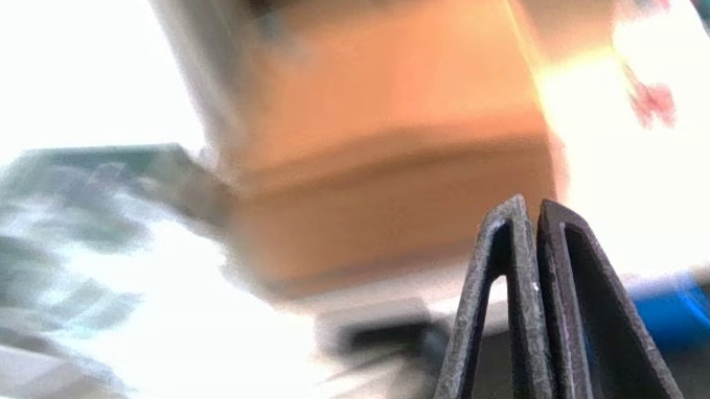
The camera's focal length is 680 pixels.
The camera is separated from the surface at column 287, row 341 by 66.7 centimeters.
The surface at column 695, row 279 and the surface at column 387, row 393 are 30.0 centimeters apart.
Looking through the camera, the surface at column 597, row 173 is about 75.3 centimeters away.
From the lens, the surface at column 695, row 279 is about 57.9 centimeters away.
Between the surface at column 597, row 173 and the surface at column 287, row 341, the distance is 39.0 centimeters.
